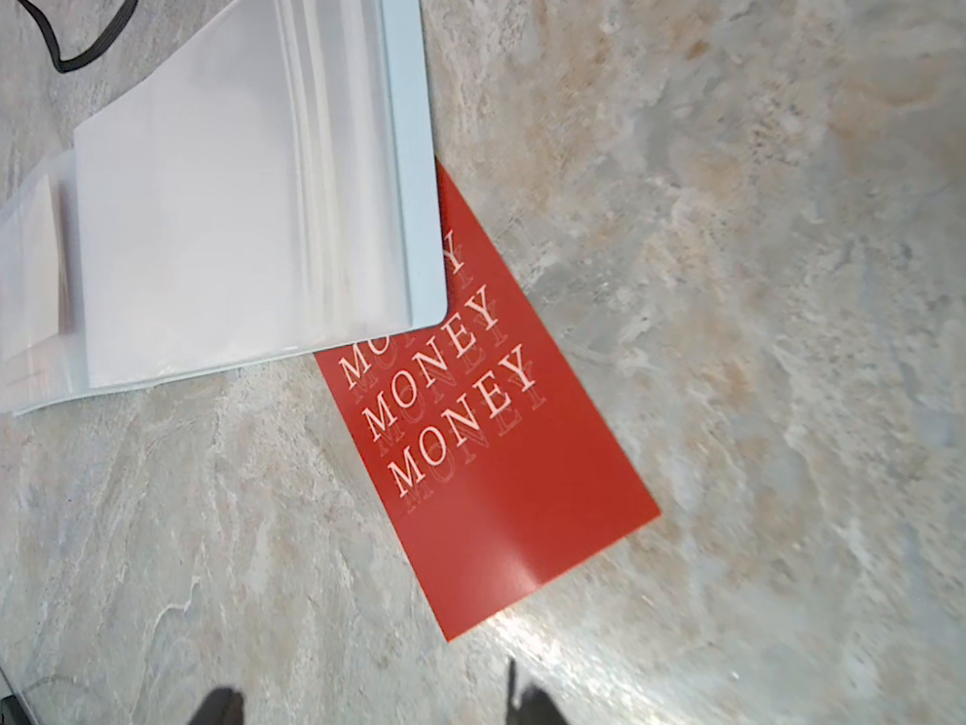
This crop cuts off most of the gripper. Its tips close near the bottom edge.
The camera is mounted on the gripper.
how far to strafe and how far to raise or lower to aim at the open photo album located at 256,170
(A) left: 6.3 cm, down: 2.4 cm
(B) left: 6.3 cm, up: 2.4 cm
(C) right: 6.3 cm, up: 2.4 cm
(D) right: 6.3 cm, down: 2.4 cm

(B)

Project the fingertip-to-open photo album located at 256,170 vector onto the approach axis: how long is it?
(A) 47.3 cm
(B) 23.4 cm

(B)

